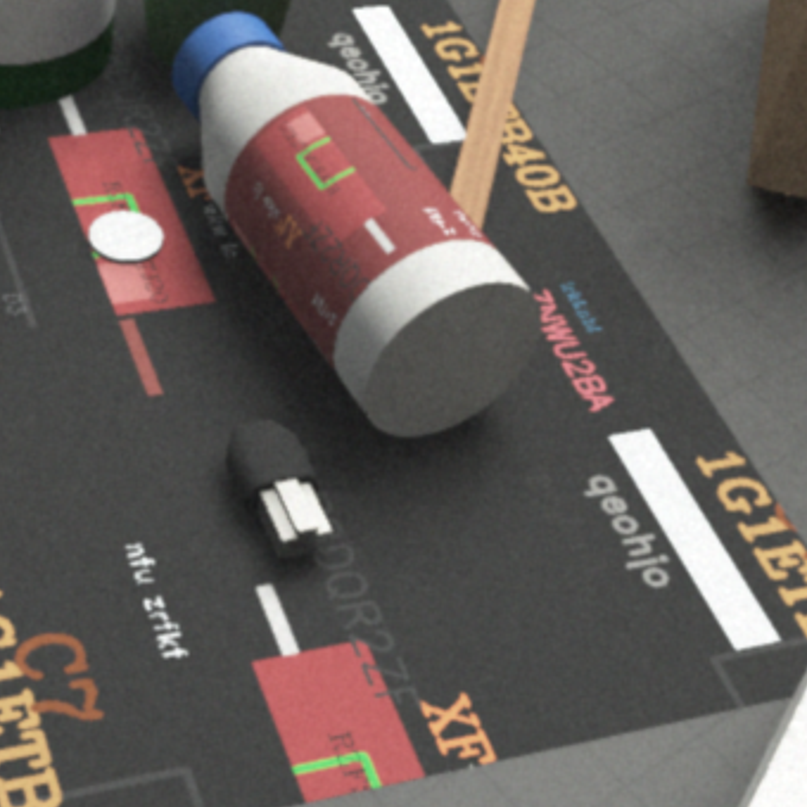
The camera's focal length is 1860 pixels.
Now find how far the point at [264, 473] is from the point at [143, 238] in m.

0.095 meters

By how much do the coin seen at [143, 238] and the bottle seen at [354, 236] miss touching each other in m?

0.016 meters

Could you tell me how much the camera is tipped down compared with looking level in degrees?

44 degrees

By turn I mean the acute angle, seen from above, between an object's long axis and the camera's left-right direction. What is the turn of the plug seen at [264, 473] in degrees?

67 degrees

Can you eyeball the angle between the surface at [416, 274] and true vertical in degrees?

68 degrees

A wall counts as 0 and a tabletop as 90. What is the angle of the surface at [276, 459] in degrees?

90 degrees

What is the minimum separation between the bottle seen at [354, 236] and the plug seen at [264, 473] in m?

0.017 meters

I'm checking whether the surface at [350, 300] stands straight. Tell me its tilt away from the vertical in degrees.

29 degrees

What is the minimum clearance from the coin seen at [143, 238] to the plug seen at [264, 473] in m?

0.069 meters

